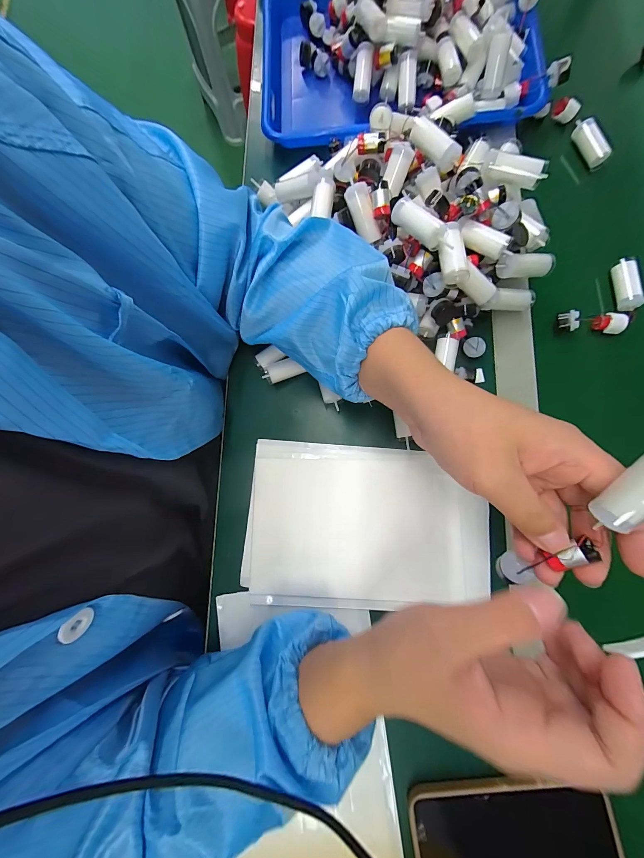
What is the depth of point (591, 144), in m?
0.354
